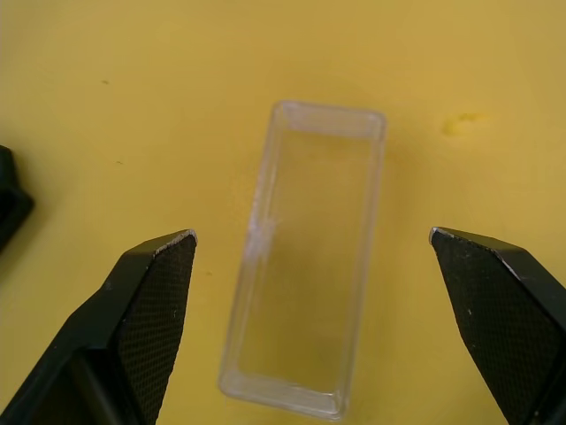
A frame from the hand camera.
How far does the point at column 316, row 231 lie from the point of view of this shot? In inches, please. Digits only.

4.9

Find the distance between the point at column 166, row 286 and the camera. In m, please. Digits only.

0.078

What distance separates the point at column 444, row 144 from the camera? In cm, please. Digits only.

12.7

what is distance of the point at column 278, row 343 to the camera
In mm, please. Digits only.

112

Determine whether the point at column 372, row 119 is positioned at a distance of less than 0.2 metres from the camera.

yes

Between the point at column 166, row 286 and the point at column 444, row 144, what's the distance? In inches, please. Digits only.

4.3

